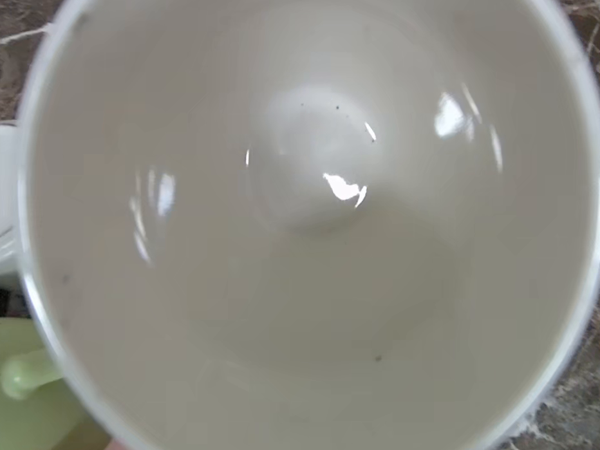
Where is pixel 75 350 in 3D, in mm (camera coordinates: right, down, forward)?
(-31, 16, 61)

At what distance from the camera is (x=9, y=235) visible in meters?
0.220

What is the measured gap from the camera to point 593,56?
322 millimetres

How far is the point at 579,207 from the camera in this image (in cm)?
6.0

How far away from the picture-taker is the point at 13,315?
11.47 inches

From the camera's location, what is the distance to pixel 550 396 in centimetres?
25.5

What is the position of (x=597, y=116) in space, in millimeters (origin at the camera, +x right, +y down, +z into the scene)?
(40, -14, 56)

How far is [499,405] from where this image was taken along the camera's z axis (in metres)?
0.065

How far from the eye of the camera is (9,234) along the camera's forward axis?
0.219m

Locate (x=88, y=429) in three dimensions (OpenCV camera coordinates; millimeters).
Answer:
(-103, 92, 221)

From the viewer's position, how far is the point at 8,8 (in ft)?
1.268

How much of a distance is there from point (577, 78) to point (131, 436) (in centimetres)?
7.5

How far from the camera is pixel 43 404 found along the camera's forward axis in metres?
0.195
